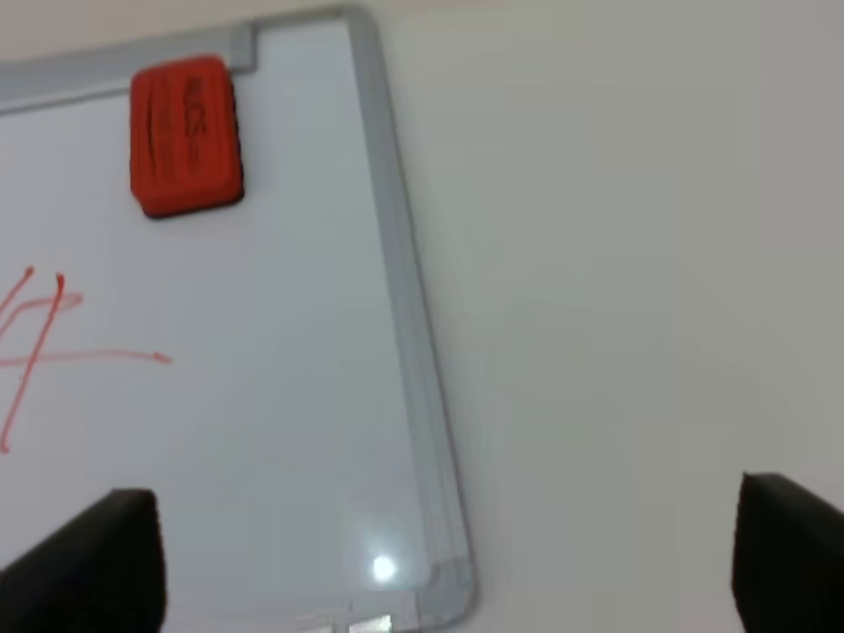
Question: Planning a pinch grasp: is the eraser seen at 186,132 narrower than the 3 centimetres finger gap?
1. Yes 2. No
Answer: 2

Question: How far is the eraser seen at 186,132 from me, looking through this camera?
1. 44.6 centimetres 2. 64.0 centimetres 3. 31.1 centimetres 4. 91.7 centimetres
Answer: 1

